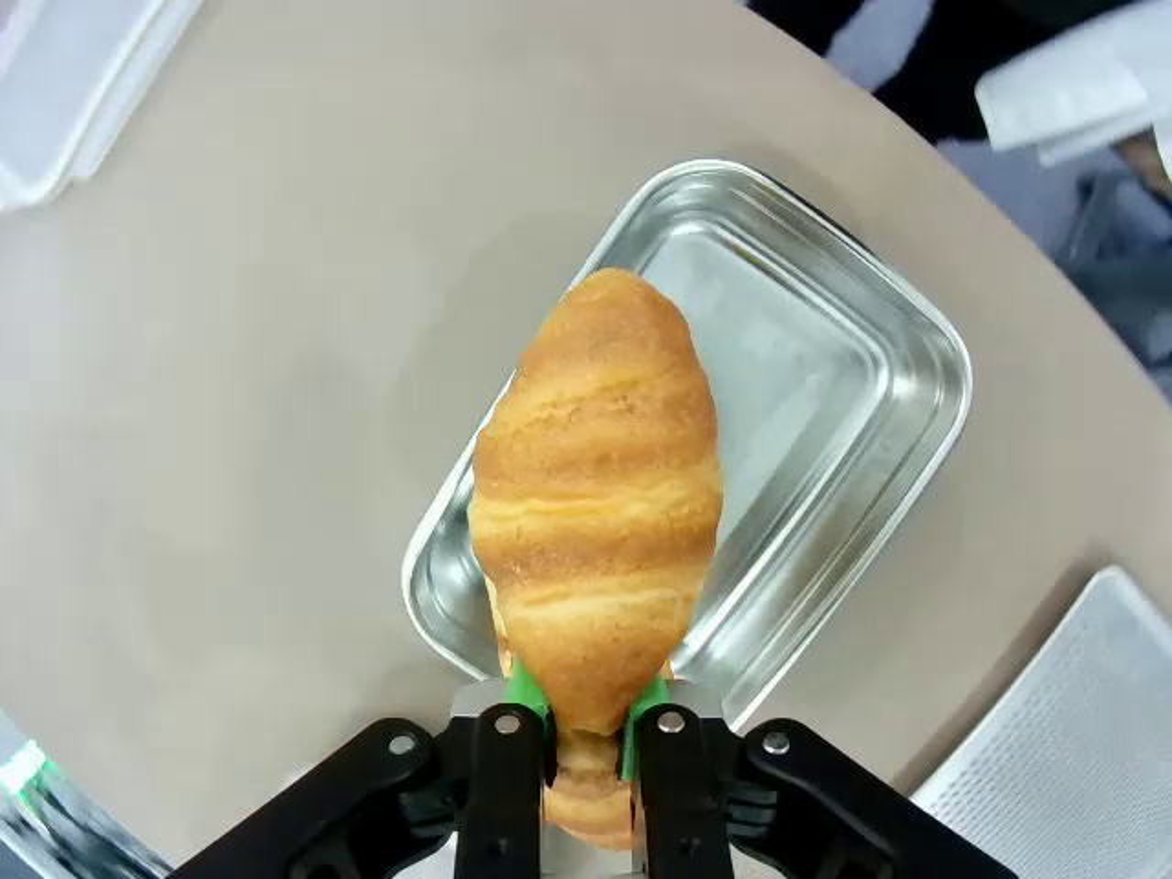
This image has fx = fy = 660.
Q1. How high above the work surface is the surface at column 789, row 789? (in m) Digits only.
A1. 0.171

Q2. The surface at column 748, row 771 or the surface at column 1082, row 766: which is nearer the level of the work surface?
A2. surface at column 1082, row 766

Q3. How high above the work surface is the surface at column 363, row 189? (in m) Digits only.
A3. 0.000

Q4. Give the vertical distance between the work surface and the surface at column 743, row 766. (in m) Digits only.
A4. 0.165

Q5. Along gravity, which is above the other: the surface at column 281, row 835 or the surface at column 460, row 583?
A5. surface at column 281, row 835

